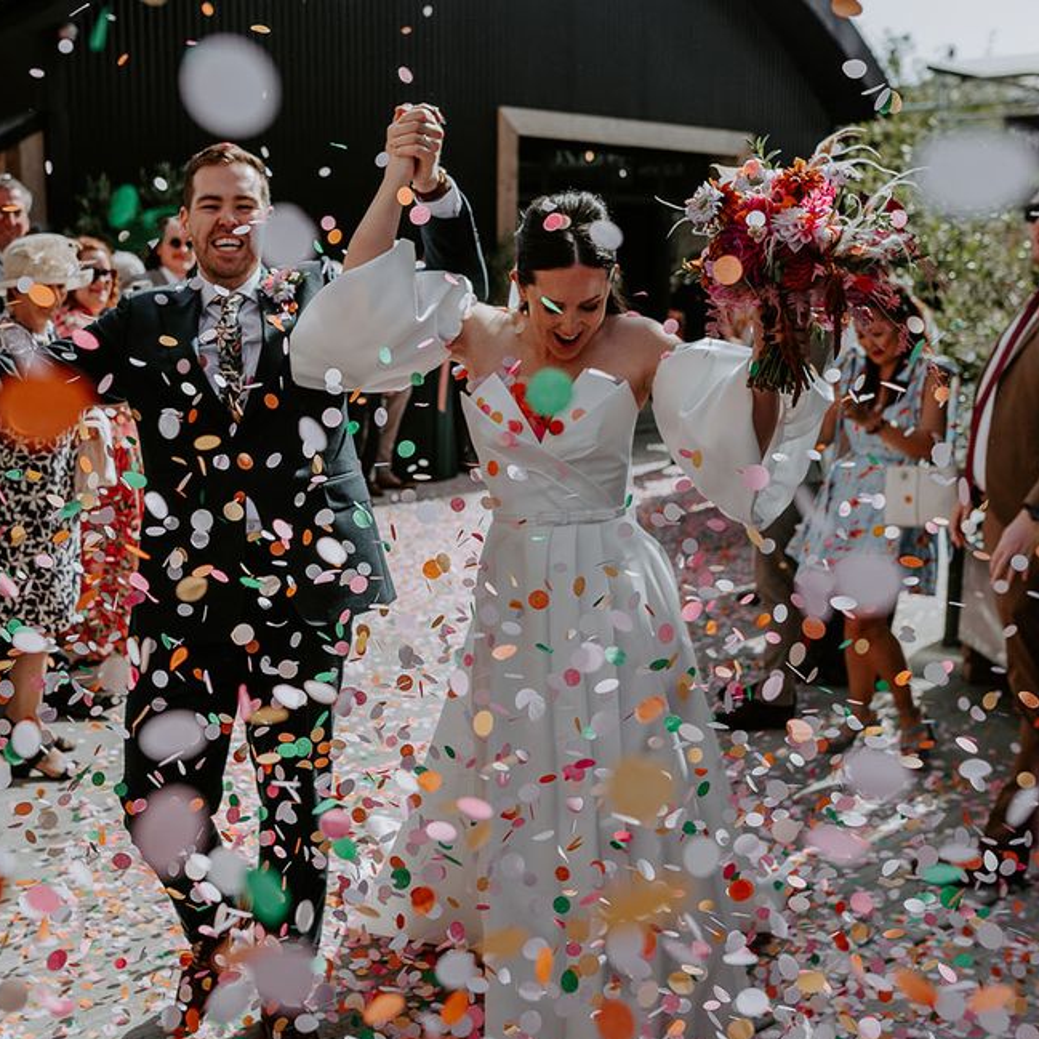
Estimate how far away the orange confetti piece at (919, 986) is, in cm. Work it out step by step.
Opposite edges: (895, 977), (938, 1001)
True size ≈ 11.4 cm
Apparent size = √((938 - 895)² + (1001 - 977)²) = 49 px
Focal length ≈ 1250 px
Distance = focal length × true size / apparent size = 1250 × 11.4 / 49 = 290.8 cm
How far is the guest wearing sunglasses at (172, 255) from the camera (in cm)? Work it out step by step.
Opposite edges: (172, 216), (172, 284)
True size ≈ 35.3 cm
Apparent size = 284 - 216 = 68 px
Distance = focal length × true size / apparent size = 1250 × 35.3 / 68 = 648.9 cm
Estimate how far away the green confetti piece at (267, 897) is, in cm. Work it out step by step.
Opposite edges: (258, 867), (276, 927)
True size ≈ 13.7 cm
Apparent size = √((276 - 258)² + (927 - 867)²) = 63 px
Distance = focal length × true size / apparent size = 1250 × 13.7 / 63 = 271.8 cm
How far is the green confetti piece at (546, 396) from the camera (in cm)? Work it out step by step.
Opposite edges: (548, 367), (548, 418)
True size ≈ 10.2 cm
Apparent size = 418 - 367 = 51 px
Distance = focal length × true size / apparent size = 1250 × 10.2 / 51 = 250.0 cm
